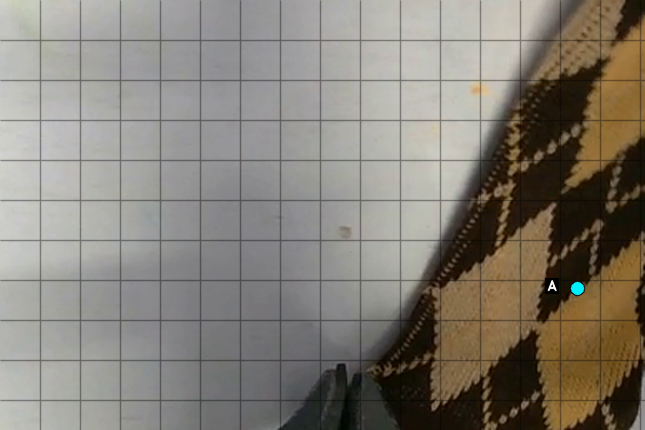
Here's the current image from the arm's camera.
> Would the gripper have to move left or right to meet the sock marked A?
Right.
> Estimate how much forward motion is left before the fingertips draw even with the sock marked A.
1.6 inches.
